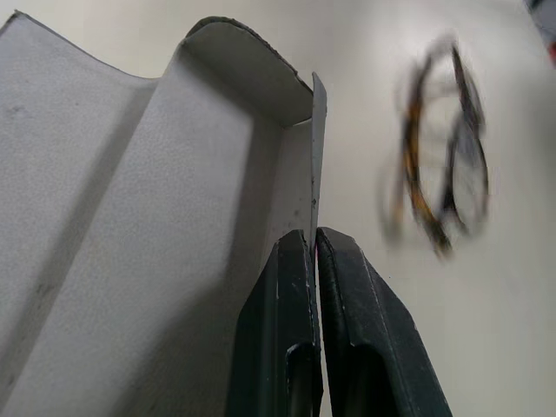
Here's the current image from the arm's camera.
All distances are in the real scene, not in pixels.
- What is the Euclidean distance between the point at 484,200 and the point at 179,361? Use a full sentence.
- A string stretched from the point at 484,200 to the point at 179,361 would measure 6.2 inches.
- How far does the camera sit from the point at 237,208? Use a full sentence.
- The point at 237,208 is at a depth of 4.4 inches.
- Estimate how far the point at 57,99 lies from the point at 124,195 in the physical scene. Use a full sentence.
- Going straight from the point at 124,195 to the point at 57,99 covers 1.6 inches.
- i need the depth for the point at 57,99
Use a full sentence.
- Seen from the camera, the point at 57,99 lies at a depth of 4.1 inches.
